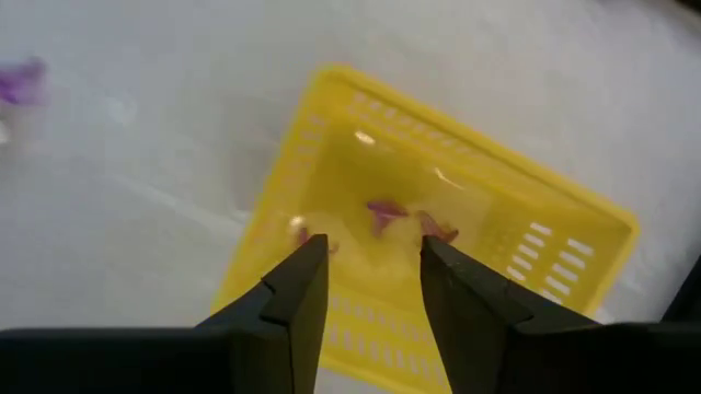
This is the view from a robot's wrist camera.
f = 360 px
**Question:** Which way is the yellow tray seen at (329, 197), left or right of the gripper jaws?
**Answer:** Left.

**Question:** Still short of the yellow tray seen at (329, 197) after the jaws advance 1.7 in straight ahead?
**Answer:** Yes.

